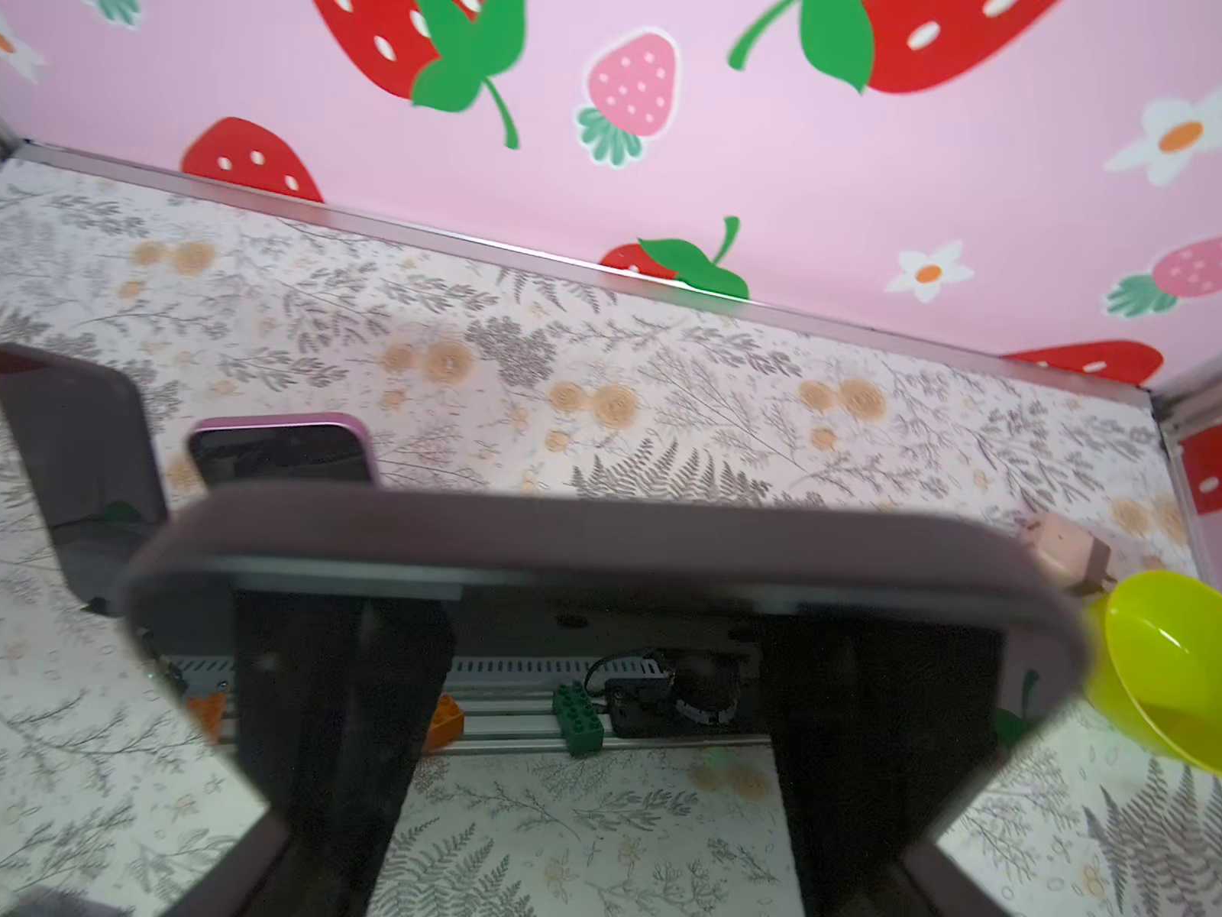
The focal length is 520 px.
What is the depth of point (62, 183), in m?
0.500
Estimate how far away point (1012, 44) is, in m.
0.304
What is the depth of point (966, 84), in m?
0.325
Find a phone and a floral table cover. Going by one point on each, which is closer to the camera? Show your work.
Phone: at (285, 444), depth ~ 20.8 cm
Floral table cover: at (40, 775), depth ~ 30.8 cm
Comparison: 20.8 < 30.8
Closer to the camera: phone
